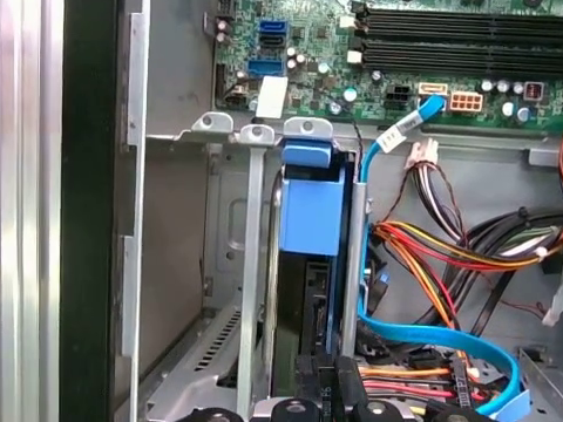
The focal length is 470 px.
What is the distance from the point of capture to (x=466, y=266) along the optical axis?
243mm

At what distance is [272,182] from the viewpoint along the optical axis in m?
0.175

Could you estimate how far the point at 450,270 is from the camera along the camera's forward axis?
258 mm

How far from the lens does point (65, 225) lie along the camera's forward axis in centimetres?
16.0

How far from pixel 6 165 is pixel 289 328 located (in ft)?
0.935

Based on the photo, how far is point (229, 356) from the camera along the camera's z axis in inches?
9.63

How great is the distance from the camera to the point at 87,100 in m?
0.154

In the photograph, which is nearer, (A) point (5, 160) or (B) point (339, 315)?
(B) point (339, 315)

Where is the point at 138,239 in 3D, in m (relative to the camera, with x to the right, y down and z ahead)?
(-0.050, 0.010, 0.165)

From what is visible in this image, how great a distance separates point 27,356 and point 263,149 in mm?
312

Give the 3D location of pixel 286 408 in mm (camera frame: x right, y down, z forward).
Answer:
(1, 46, 109)

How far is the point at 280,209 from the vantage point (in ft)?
0.547

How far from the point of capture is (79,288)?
0.532ft

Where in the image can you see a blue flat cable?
(438,337)

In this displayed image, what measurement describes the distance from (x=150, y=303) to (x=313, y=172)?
4.48 inches

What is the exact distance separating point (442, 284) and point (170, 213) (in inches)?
6.04

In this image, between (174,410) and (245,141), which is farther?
(174,410)

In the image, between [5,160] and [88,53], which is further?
[5,160]
